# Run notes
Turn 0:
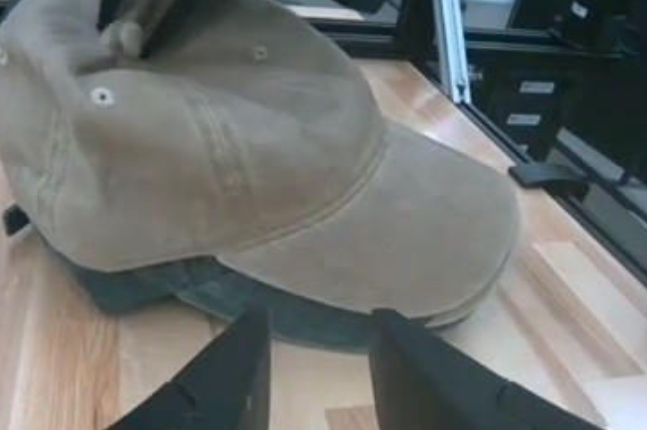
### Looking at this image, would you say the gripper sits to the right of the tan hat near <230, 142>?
Yes.

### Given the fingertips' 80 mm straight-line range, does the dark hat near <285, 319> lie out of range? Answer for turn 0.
Yes.

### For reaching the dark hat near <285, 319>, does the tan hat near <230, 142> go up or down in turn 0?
Down.

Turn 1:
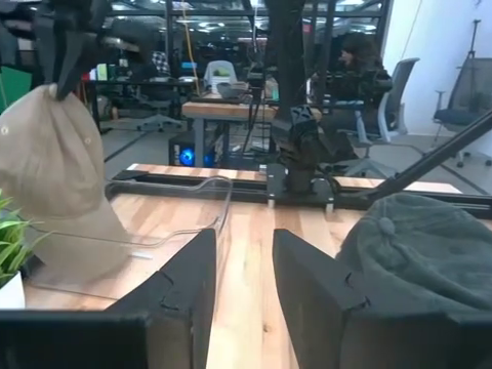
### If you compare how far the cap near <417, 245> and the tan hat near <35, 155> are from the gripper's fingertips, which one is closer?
The cap.

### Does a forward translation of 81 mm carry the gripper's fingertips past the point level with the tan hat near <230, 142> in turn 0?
No.

